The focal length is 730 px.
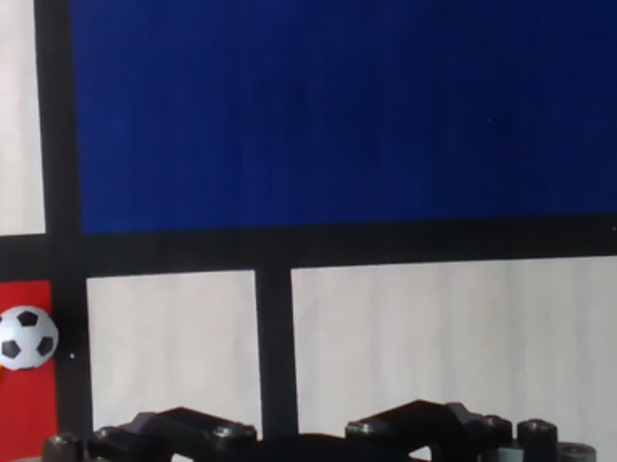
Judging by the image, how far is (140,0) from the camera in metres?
0.417

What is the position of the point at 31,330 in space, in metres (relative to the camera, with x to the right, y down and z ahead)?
(-0.147, 0.053, 0.392)

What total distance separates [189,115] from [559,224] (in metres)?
0.224

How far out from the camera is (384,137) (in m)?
0.420

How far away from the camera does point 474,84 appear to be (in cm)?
41.9

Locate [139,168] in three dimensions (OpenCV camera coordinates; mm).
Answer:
(-98, -36, 420)

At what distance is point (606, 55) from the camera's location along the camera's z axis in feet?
1.374

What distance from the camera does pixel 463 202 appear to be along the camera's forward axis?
421 mm

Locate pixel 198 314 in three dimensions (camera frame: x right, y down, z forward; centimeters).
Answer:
(-6.3, 4.8, 42.3)

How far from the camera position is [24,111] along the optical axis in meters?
0.419

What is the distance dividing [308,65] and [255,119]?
4.4cm

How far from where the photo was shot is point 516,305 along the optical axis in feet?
1.389

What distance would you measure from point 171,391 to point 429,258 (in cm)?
16.8

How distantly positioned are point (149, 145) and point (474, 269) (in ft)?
0.662

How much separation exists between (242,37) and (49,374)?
0.732 ft

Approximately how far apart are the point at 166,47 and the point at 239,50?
42 millimetres

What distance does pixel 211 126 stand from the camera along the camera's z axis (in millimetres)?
419

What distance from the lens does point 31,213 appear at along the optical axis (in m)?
0.420
